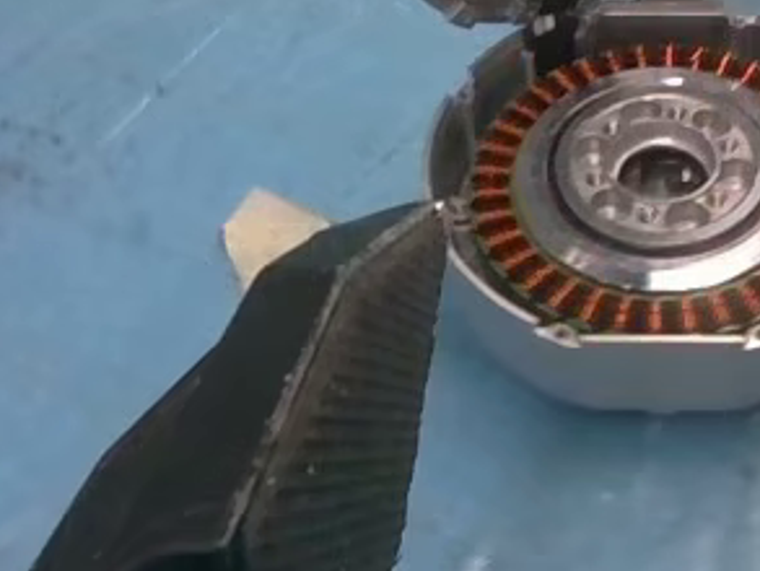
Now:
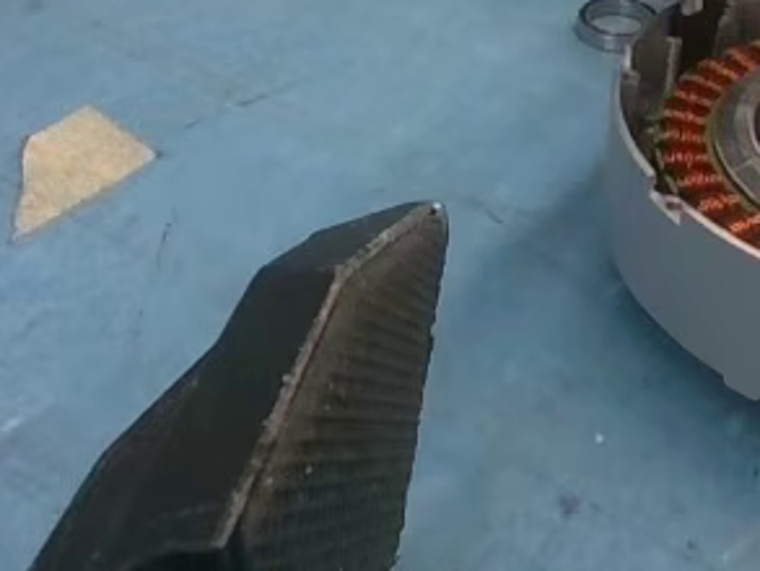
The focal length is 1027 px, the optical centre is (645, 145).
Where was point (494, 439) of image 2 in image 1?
[682, 430]
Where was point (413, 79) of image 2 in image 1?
hidden
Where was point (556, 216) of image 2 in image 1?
hidden
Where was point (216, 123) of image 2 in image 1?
[369, 184]
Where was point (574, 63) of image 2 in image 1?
hidden
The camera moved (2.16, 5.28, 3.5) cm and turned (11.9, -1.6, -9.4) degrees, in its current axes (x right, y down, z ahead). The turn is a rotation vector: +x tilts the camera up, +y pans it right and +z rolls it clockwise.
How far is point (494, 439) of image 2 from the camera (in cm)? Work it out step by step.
Same point in image 1: (682, 430)
Lens distortion: small
Corrected for the turn = (682, 430) rotated by (-11.9, 1.6, 9.4) degrees = (645, 682)
Parallax in y = 682 - 439 = 243 px
Pixels from centre = 682 - 145 = 537 px
Depth = (focal length * move down - pixels from centre * move ahead) / parallax = (1027 * 5.28 - 537 * 3.5) / 243 = (5422.56 - 1879.5) / 243 = 3543.06 / 243 = 14.6 cm
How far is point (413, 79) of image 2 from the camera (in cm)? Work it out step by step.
Same point in image 1: hidden, so can't triangulate
Depth by eye: about 21.9 cm
